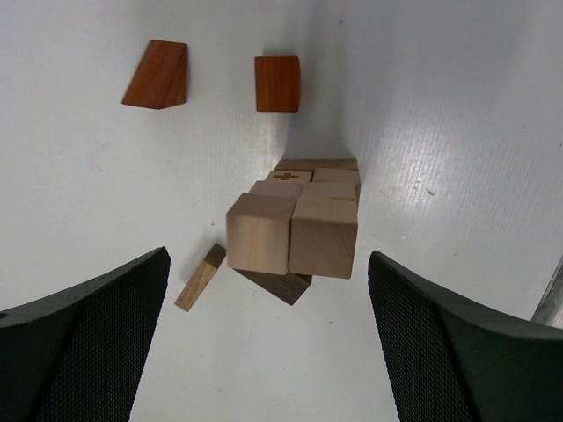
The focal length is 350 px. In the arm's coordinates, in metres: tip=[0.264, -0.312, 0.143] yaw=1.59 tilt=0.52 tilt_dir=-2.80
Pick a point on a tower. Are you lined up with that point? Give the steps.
Tower: at (293, 230)
Spot straight below the gripper: (273, 239)
Offset right in the image ≈ 0.009 m
Offset up in the image ≈ 0.005 m
Image right, in the arm's axes = (cos(yaw), sin(yaw)) = (cos(1.59), sin(1.59)) = (-0.019, 1.000)
Image up, in the arm's axes = (-sin(yaw), cos(yaw)) = (-1.000, -0.019)
Move = offset right · image right + offset up · image up = 0.009 · (-0.019, 1.000) + 0.005 · (-1.000, -0.019) = (-0.005, 0.009) m
Goal = tip + move = (0.264, -0.312) + (-0.005, 0.009) = (0.259, -0.303) m
Length of the move = √((-0.005)² + 0.009²) = 0.010 m
Lined up (within 0.02 m)? 0.010 < 0.02, so yes
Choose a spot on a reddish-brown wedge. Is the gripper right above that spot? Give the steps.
Reddish-brown wedge: at (157, 75)
Spot straight below the gripper: (273, 239)
Offset right in the image ≈ -0.104 m
Offset up in the image ≈ 0.071 m
Image right, in the arm's axes = (cos(yaw), sin(yaw)) = (cos(1.59), sin(1.59)) = (-0.019, 1.000)
Image up, in the arm's axes = (-sin(yaw), cos(yaw)) = (-1.000, -0.019)
Move = offset right · image right + offset up · image up = -0.104 · (-0.019, 1.000) + 0.071 · (-1.000, -0.019) = (-0.069, -0.105) m
Goal = tip + move = (0.264, -0.312) + (-0.069, -0.105) = (0.195, -0.417) m
Length of the move = √((-0.069)² + (-0.105)²) = 0.126 m
Lined up (within 0.02 m)? 0.126 ≥ 0.02, so no
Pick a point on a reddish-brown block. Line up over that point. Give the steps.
Reddish-brown block: at (277, 83)
Spot straight below the gripper: (273, 239)
Offset right in the image ≈ -0.020 m
Offset up in the image ≈ 0.066 m
Image right, in the arm's axes = (cos(yaw), sin(yaw)) = (cos(1.59), sin(1.59)) = (-0.019, 1.000)
Image up, in the arm's axes = (-sin(yaw), cos(yaw)) = (-1.000, -0.019)
Move = offset right · image right + offset up · image up = -0.020 · (-0.019, 1.000) + 0.066 · (-1.000, -0.019) = (-0.066, -0.021) m
Goal = tip + move = (0.264, -0.312) + (-0.066, -0.021) = (0.198, -0.333) m
Length of the move = √((-0.066)² + (-0.021)²) = 0.069 m
Lined up to begin with (within 0.02 m)? 0.069 ≥ 0.02, so no
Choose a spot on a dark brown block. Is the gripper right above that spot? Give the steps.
Dark brown block: at (280, 286)
Spot straight below the gripper: (273, 239)
Offset right in the image ≈ -0.015 m (as if seen from straight overhead; perspective puts the point's pixel right of the landing spot)
Offset up in the image ≈ -0.090 m
Image right, in the arm's axes = (cos(yaw), sin(yaw)) = (cos(1.59), sin(1.59)) = (-0.019, 1.000)
Image up, in the arm's axes = (-sin(yaw), cos(yaw)) = (-1.000, -0.019)
Move = offset right · image right + offset up · image up = -0.015 · (-0.019, 1.000) + (-0.090) · (-1.000, -0.019) = (0.090, -0.013) m
Goal = tip + move = (0.264, -0.312) + (0.090, -0.013) = (0.354, -0.325) m
Length of the move = √(0.090² + (-0.013)²) = 0.091 m
Lined up (within 0.02 m)? 0.091 ≥ 0.02, so no
